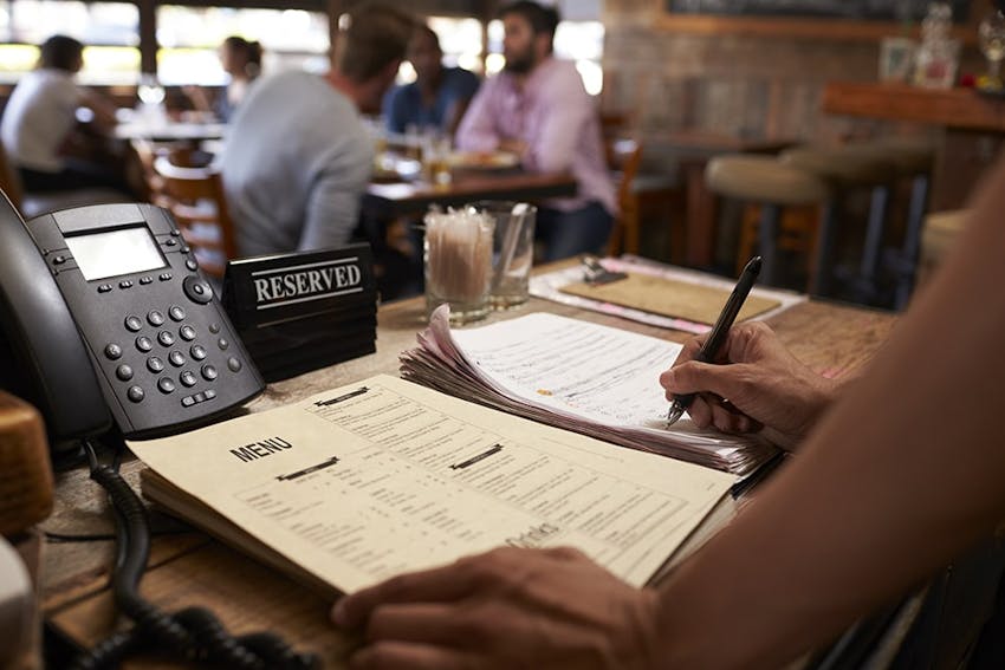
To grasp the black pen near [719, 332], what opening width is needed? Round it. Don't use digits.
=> one centimetre
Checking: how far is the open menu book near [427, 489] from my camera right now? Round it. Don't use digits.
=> eighty-two centimetres
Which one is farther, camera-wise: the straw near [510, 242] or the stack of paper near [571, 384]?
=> the straw
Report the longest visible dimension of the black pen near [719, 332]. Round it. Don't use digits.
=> fourteen centimetres
